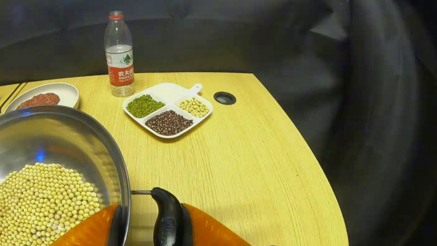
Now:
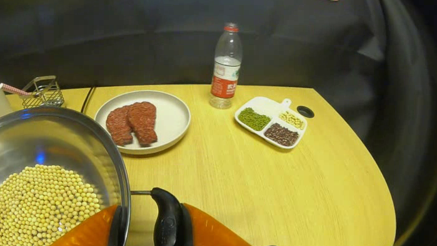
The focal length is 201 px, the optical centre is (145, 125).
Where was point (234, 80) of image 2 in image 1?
[124, 67]
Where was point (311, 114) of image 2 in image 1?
[232, 100]
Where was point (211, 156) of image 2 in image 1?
hidden
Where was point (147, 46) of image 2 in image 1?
[61, 42]
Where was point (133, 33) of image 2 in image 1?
[48, 32]
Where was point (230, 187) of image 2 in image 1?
hidden
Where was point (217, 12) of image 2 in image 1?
[127, 1]
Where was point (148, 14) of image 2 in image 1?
[59, 14]
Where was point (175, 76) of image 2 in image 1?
[90, 68]
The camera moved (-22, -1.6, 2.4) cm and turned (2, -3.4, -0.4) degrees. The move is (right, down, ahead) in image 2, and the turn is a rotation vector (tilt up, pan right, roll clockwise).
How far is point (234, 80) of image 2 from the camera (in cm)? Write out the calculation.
Same point in image 1: (124, 67)
Lens distortion: too large to triangulate
Depth: about 41.4 cm
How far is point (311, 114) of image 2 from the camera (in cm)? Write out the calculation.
Same point in image 1: (232, 100)
Lens distortion: too large to triangulate
Depth: about 41.0 cm
